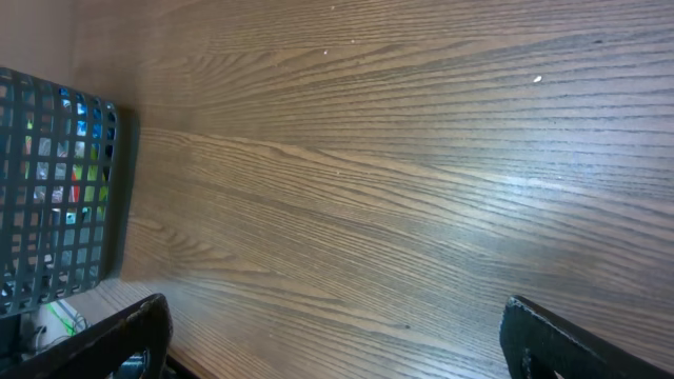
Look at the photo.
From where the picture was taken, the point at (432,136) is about thirty-three centimetres away.
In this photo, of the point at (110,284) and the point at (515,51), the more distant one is the point at (110,284).
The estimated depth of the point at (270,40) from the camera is forty-six centimetres.
